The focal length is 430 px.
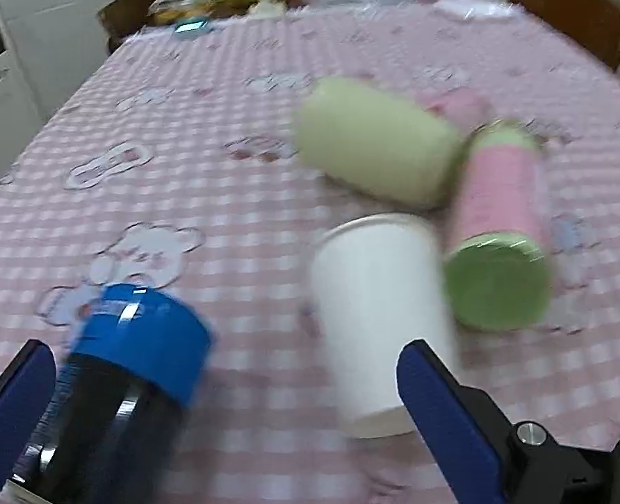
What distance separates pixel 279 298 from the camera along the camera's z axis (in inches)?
10.33

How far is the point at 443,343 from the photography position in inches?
6.93

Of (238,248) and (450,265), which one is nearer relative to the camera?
(450,265)

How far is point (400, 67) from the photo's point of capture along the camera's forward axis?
509 millimetres

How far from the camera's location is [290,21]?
27.32 inches

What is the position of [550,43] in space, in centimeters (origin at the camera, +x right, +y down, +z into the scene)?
(42.8, -33.4, 58.6)

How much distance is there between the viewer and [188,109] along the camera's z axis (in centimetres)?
46.1

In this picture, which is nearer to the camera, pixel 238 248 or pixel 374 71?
pixel 238 248

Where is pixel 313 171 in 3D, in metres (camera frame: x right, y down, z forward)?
(0.003, -0.066, 0.354)

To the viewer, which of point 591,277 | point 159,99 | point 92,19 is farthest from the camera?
point 92,19

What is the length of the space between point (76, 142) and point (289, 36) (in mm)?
381

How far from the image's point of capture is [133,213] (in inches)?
12.94

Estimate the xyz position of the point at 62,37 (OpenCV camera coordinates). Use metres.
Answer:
(-0.814, -0.738, 1.154)

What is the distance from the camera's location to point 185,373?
174 mm

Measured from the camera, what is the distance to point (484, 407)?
8.7cm

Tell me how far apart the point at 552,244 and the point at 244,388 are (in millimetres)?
180

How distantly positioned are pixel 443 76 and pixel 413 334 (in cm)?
41.7

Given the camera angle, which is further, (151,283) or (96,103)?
(96,103)

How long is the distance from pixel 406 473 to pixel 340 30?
644 mm

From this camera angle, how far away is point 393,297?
0.183m

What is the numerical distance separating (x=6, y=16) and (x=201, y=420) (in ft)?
5.210

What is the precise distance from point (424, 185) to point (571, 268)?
12.4 centimetres

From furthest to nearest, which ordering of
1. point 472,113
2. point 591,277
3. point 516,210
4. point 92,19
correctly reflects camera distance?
point 92,19 > point 472,113 > point 591,277 > point 516,210
